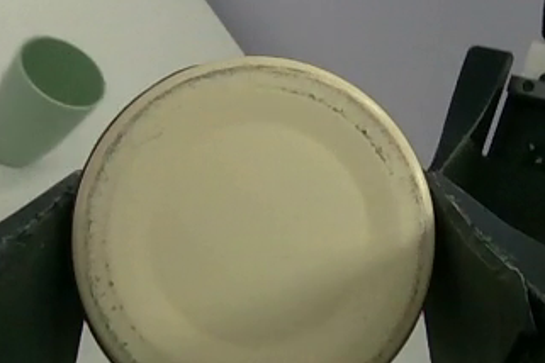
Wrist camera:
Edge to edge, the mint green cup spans 6.7 centimeters.
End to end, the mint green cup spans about 11.8 centimeters.
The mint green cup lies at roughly 53.4 centimeters from the camera.
